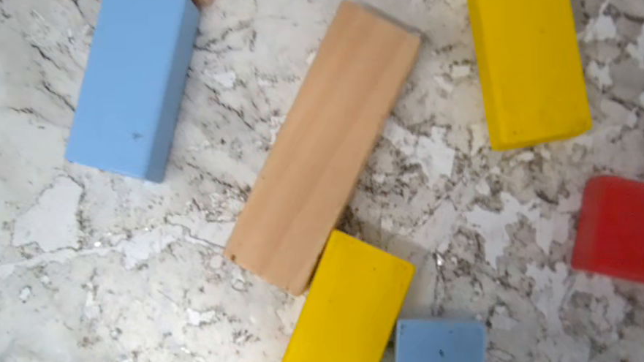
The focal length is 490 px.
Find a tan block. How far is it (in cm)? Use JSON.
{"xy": [368, 51], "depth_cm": 16.3}
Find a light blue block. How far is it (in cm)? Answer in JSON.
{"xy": [144, 36], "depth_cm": 16.5}
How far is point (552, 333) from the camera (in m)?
0.172
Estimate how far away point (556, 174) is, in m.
0.174
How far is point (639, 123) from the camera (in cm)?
17.3
